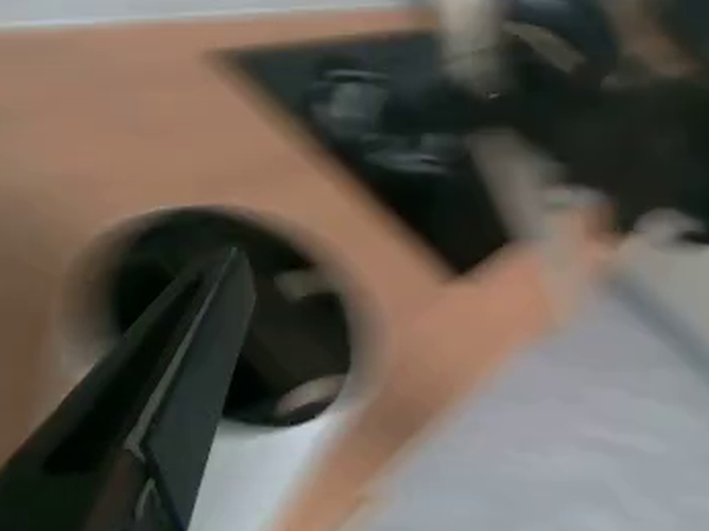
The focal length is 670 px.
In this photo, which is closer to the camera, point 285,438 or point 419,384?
point 285,438

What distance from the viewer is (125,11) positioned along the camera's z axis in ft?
2.73

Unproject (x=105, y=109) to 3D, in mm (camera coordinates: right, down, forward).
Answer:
(-242, -153, 702)

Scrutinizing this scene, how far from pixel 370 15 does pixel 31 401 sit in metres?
0.72

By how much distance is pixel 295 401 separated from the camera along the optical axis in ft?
1.01

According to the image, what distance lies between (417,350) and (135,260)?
14.70 inches

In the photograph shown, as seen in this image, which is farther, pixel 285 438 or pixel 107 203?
pixel 107 203

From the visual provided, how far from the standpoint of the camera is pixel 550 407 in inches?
70.76

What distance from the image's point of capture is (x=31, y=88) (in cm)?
67.5

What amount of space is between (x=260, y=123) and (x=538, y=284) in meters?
0.39

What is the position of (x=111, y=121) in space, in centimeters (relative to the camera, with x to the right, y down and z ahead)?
(-23.4, -14.0, 69.4)

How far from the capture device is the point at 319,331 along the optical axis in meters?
0.34

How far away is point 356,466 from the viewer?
20.94 inches

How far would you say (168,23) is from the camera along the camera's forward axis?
2.840ft

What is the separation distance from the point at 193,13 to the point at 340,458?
2.100ft

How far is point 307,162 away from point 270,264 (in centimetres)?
43.9

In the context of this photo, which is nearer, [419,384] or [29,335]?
[29,335]

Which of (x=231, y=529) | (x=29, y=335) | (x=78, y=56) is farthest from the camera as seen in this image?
(x=78, y=56)

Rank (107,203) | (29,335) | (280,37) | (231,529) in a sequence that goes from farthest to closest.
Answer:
1. (280,37)
2. (107,203)
3. (29,335)
4. (231,529)

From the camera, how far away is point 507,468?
5.298ft

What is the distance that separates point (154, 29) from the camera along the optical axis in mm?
842

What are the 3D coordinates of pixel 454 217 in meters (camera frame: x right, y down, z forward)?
(0.128, -0.061, 0.842)

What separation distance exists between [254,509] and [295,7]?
2.681ft
